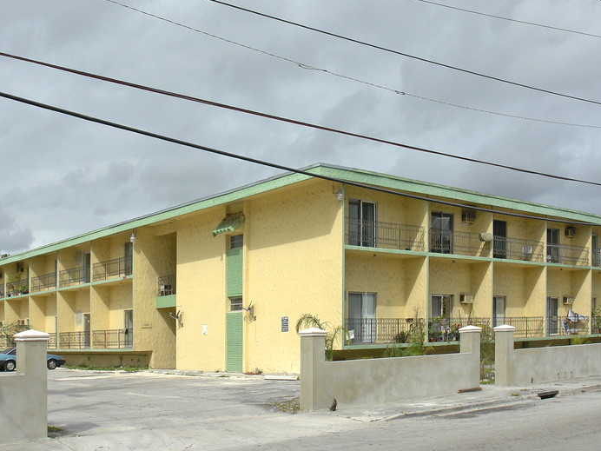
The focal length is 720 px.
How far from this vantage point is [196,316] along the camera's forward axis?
31.9 meters

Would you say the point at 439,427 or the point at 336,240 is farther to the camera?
the point at 336,240

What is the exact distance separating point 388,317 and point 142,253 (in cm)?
1427

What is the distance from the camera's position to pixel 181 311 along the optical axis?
33132 mm

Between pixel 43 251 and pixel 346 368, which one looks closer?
pixel 346 368

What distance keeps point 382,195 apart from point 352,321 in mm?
4711

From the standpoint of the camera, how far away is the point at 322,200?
2524 centimetres

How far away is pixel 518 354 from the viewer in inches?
851

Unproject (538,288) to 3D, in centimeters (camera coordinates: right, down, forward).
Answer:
(1050, 281, 3256)

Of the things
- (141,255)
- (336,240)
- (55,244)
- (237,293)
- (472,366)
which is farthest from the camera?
(55,244)

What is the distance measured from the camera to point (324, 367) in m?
16.1

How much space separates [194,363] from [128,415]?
52.2ft

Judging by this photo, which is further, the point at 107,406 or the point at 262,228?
the point at 262,228

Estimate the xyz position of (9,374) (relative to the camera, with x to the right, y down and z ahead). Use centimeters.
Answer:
(-504, 259, 1241)

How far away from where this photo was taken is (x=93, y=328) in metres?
39.0

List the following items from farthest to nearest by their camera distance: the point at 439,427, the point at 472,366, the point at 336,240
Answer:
the point at 336,240
the point at 472,366
the point at 439,427

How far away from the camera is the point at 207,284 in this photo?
1231 inches

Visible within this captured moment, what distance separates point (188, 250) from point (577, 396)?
18.5 metres

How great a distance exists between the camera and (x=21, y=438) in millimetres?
12423

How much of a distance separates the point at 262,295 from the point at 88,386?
7.20 m

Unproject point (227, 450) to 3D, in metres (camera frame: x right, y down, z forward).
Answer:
(-1.20, 3.67, 11.83)

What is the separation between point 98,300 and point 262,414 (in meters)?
25.3

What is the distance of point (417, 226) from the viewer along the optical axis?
88.9 feet
